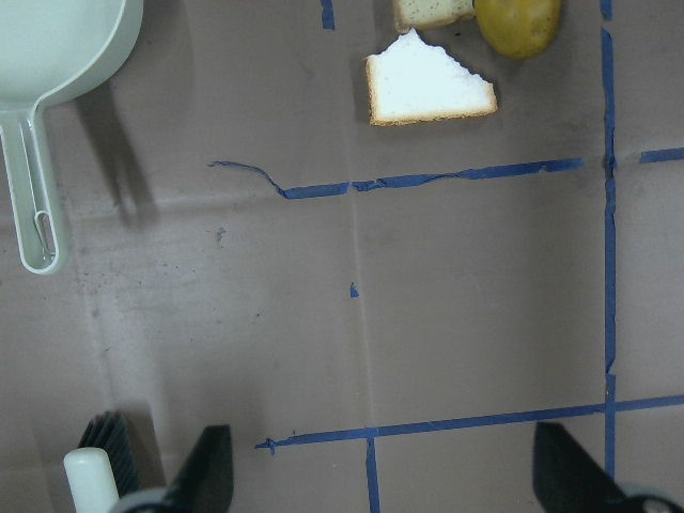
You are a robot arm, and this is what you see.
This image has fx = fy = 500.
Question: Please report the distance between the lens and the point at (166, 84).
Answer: Somewhere near 16.8 in.

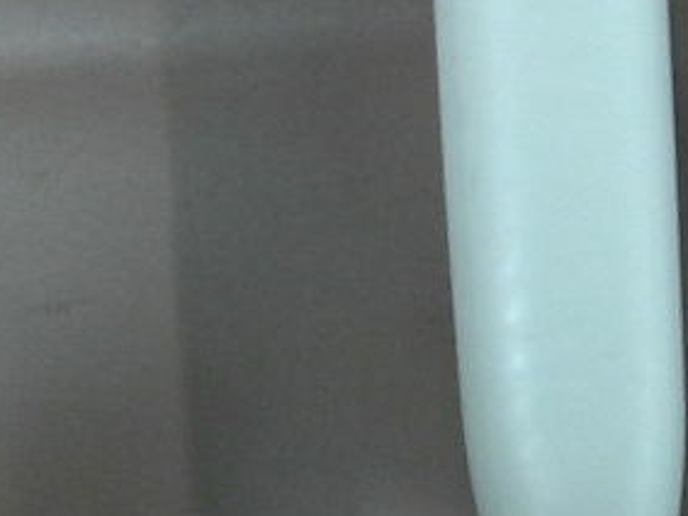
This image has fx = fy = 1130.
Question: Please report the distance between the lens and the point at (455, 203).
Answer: Somewhere near 7.2 in.

